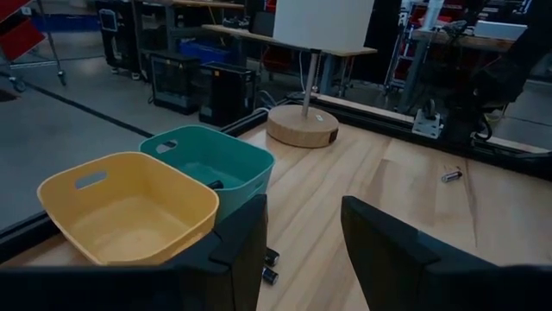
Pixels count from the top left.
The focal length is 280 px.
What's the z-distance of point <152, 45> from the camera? 11.5ft
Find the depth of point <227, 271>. 0.2ft
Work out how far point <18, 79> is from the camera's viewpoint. 10.1ft
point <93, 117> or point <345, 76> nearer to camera point <93, 117>
